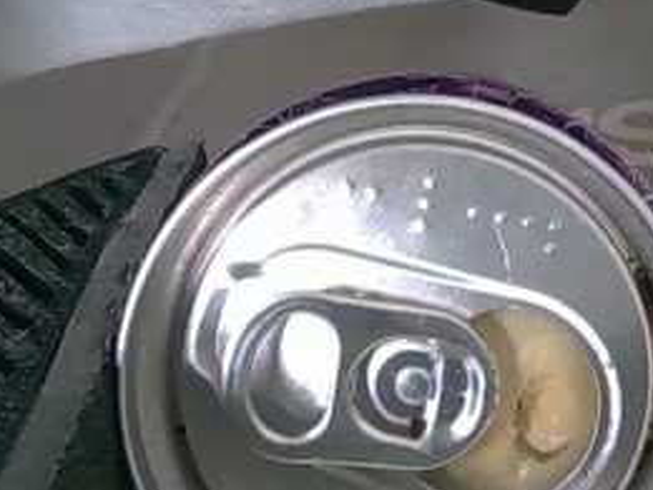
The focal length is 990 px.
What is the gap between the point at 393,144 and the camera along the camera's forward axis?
93 mm

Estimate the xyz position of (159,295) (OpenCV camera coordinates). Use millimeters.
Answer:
(-15, 4, 96)

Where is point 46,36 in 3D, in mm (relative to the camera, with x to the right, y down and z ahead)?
(-51, -39, 189)

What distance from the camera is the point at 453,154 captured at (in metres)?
0.092

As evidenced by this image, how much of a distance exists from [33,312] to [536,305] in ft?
0.148

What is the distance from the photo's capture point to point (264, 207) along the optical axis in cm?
9.6

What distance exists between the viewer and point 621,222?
0.090 meters

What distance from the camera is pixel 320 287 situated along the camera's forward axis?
93 mm

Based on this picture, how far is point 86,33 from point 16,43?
0.057 ft

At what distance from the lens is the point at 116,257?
0.102m

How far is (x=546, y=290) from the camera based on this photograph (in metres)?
0.091

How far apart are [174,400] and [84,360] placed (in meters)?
0.011

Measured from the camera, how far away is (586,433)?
0.298ft

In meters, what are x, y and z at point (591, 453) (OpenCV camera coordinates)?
(0.024, 0.019, 0.091)

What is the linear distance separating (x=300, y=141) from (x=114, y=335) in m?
0.024

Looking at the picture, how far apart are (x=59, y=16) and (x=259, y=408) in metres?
0.115

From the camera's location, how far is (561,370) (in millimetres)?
91
